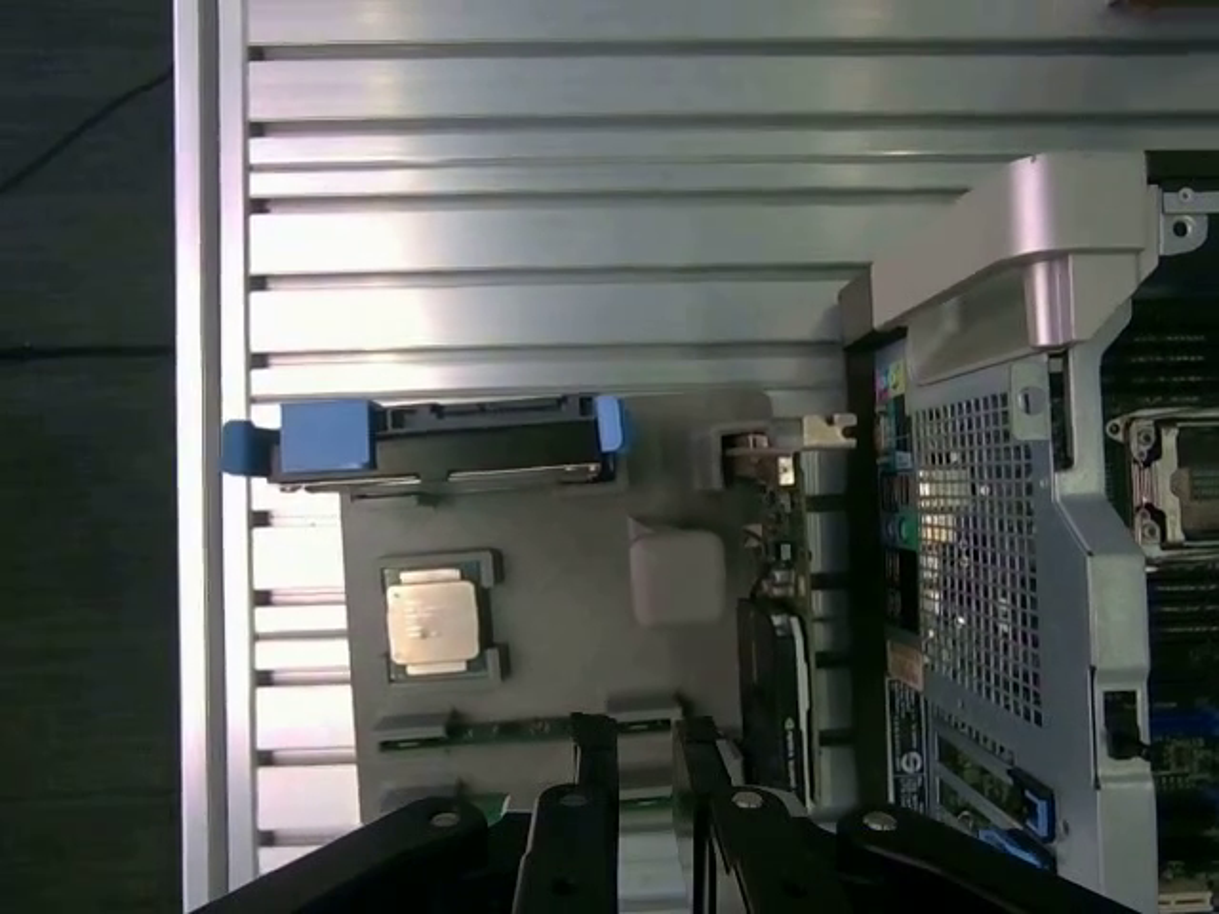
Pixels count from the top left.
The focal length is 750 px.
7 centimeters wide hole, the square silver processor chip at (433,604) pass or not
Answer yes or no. Yes
